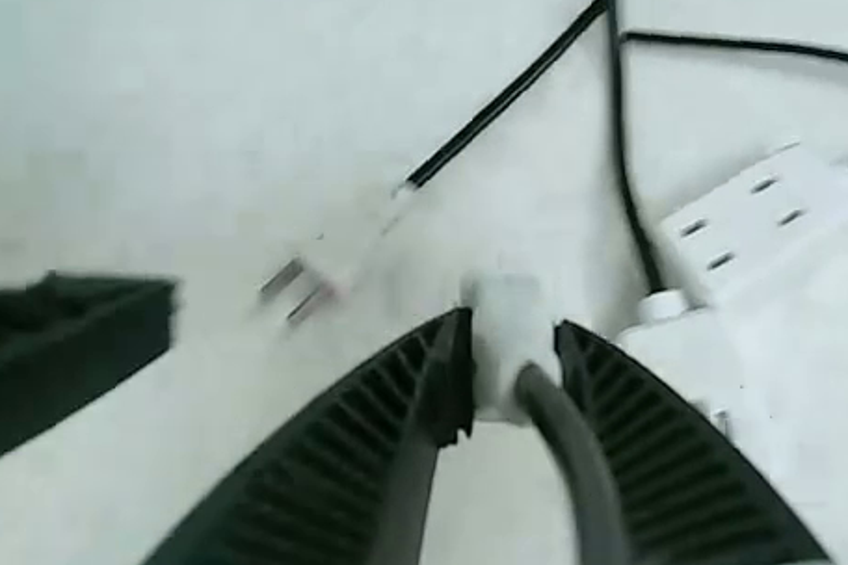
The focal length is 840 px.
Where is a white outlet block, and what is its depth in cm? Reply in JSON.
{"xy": [741, 238], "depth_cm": 22.1}
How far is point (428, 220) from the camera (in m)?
0.266
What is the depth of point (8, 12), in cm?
36.3
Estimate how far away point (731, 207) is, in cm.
22.7
